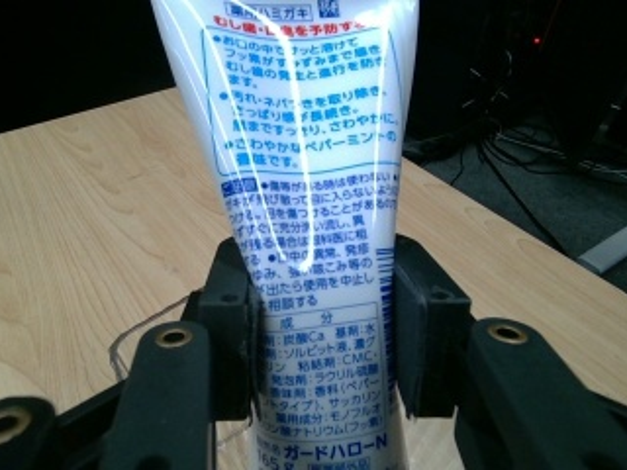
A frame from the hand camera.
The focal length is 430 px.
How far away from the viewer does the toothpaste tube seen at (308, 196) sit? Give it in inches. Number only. 3.2
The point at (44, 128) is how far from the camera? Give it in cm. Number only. 43.3
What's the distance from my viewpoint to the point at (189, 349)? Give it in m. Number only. 0.066
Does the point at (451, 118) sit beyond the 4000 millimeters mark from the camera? no
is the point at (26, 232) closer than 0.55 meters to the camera yes
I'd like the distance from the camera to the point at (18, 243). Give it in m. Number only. 0.307
